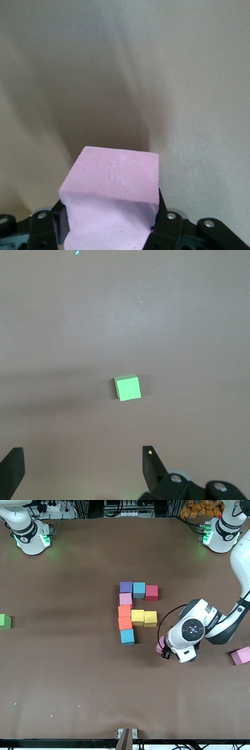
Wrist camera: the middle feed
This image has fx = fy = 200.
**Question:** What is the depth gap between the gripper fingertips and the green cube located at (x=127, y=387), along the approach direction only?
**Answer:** 15.4 in

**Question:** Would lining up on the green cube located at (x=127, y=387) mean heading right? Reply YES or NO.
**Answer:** YES

